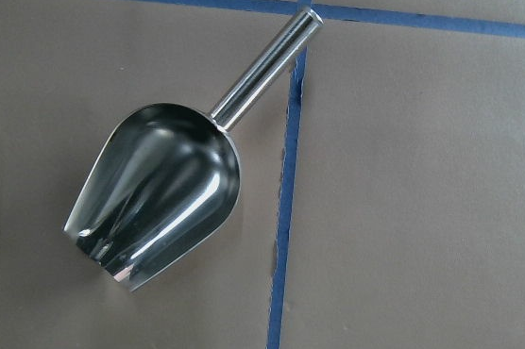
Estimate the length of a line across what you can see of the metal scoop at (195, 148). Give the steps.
True size ≈ 23.3 cm
Endpoints: (88, 256), (322, 22)
Size in pixels = √((322 - 88)² + (256 - 22)²) = 331 px
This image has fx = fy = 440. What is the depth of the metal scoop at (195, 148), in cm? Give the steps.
Distance = focal length × true size / size in pixels = 440 × 23.3 / 331 = 31.0 cm
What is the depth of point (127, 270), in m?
0.322
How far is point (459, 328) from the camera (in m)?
0.350
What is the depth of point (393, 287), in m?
0.347
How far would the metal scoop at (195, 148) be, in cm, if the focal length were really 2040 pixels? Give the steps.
Distance = focal length × true size / size in pixels = 2040 × 23.3 / 331 = 143.6 cm
